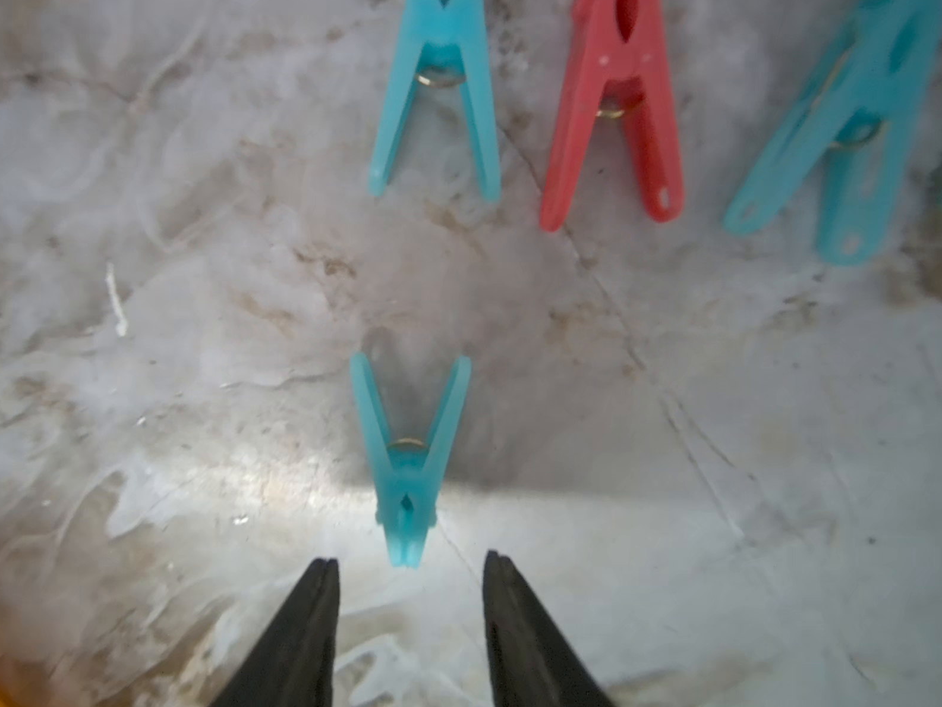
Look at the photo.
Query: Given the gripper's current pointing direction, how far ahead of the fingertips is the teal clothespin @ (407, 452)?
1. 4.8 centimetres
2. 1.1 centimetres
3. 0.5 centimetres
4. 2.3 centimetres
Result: 4.
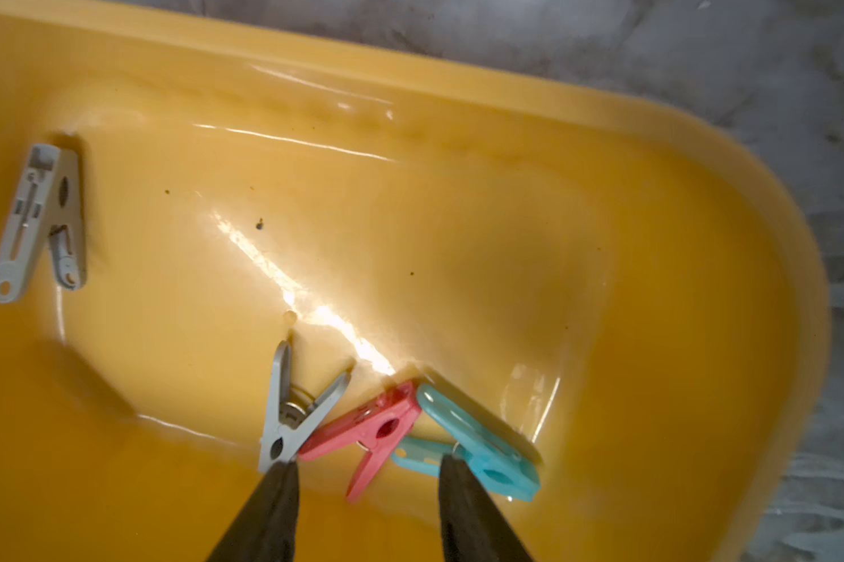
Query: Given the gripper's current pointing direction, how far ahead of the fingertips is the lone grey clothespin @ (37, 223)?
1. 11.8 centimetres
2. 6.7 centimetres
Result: 2.
